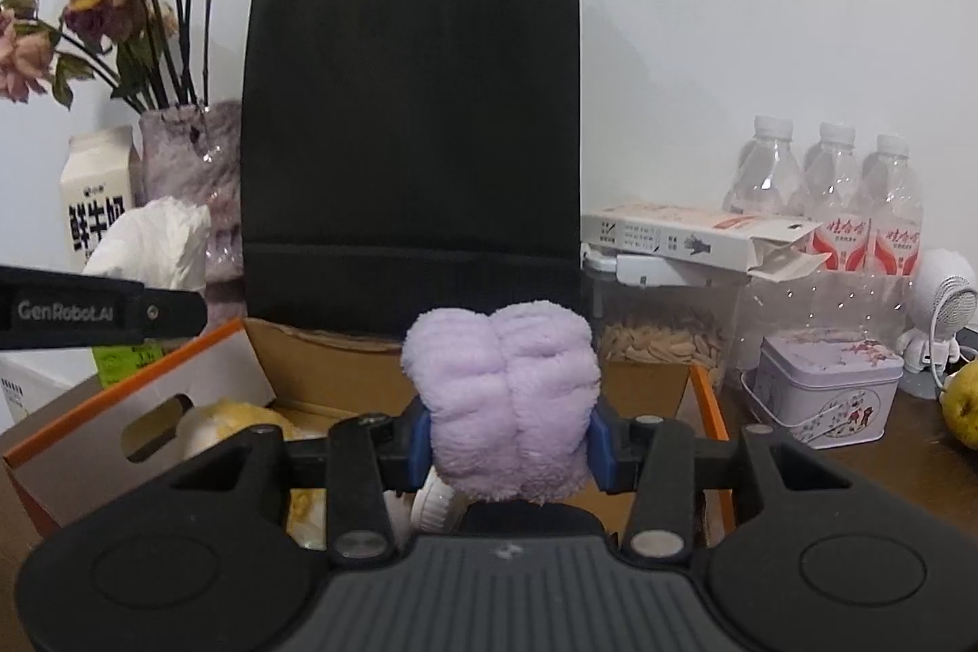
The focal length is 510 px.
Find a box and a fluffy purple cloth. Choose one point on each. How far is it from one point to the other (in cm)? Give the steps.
Box: at (116, 441), depth ~ 21.4 cm
Fluffy purple cloth: at (508, 386), depth ~ 12.2 cm
Difference in the image plane ~ 23.8 cm
Depth difference = 21.4 - 12.2 = 9.2 cm
Straight-line distance = sqrt(difference in the image plane**2 + depth difference**2) = sqrt(23.8**2 + 9.2**2) = 25.5 cm
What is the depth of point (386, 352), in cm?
32.3
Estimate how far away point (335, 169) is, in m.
0.323
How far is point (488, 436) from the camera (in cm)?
11.5
